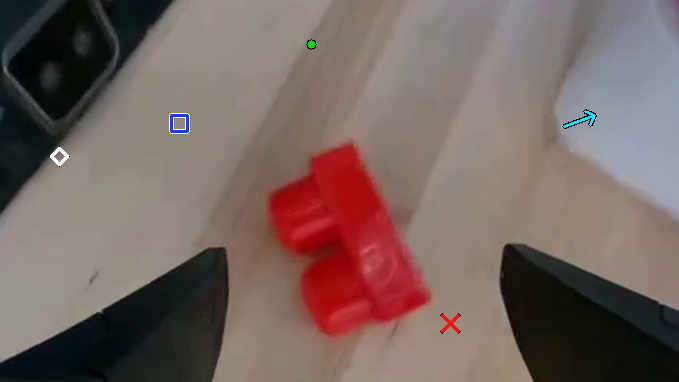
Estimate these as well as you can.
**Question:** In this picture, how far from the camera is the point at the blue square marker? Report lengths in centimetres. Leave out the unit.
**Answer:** 20.4

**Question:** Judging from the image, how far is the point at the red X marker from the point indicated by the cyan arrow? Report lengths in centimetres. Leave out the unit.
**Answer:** 10.3

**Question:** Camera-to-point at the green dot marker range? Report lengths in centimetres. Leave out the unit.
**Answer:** 22.8

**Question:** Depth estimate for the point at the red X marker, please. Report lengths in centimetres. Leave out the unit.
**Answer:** 19.4

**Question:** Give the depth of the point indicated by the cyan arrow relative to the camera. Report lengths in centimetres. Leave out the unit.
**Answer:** 20.4

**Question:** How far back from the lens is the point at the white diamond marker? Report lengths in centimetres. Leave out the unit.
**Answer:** 19.0

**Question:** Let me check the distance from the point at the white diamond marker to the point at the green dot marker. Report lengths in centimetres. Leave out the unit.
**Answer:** 11.7

